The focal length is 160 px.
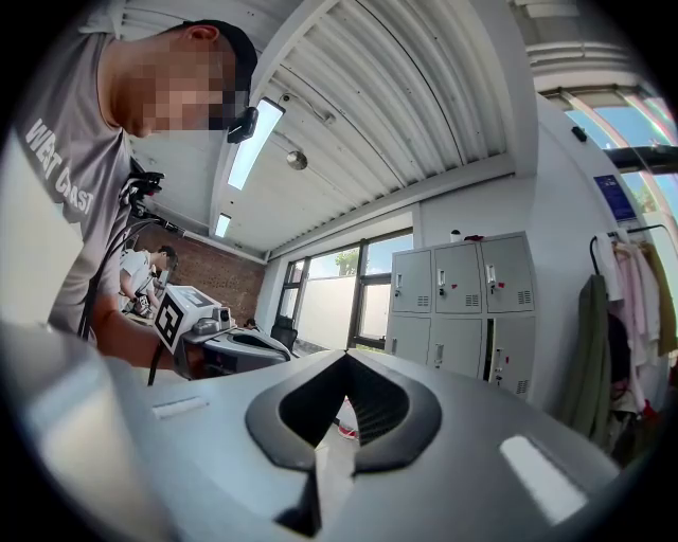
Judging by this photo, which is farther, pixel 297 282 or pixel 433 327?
pixel 297 282

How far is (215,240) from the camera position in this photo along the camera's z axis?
12.248ft

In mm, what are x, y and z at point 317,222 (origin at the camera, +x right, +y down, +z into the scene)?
(-432, -825, 2847)

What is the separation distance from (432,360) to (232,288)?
16.520 ft

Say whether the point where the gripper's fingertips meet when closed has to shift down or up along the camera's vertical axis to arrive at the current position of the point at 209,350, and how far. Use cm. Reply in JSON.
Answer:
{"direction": "down", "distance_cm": 4.7}

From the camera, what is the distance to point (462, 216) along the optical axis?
1.30 m

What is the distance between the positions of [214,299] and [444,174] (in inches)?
219.04

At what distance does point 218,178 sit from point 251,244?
2829 millimetres

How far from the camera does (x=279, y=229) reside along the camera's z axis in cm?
328.0

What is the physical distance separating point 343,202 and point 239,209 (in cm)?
202.0

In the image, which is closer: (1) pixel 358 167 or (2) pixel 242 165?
(2) pixel 242 165

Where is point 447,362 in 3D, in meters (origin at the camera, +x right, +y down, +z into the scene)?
(0.585, 0.521, 0.706)

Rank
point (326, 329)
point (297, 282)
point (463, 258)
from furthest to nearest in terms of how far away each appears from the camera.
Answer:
point (297, 282)
point (326, 329)
point (463, 258)

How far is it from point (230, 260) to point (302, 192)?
353.9cm

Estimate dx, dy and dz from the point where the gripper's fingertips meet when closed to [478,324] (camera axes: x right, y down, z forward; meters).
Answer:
(0.735, 0.248, 0.561)

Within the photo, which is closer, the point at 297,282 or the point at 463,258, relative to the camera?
the point at 463,258

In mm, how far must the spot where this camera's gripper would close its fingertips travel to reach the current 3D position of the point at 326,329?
2694

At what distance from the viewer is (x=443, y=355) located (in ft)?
2.42

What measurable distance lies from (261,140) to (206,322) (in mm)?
1494

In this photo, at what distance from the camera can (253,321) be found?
117.51 inches

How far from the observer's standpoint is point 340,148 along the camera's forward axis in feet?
4.68

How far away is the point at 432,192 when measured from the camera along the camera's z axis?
150.5cm

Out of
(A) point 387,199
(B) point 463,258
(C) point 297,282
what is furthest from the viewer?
(C) point 297,282

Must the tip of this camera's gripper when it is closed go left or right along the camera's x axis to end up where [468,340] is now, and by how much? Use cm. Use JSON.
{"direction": "right", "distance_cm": 68.7}

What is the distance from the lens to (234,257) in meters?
4.30

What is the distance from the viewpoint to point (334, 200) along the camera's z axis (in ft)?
7.30

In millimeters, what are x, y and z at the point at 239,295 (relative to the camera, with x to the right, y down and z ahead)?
(-3016, 841, 4283)
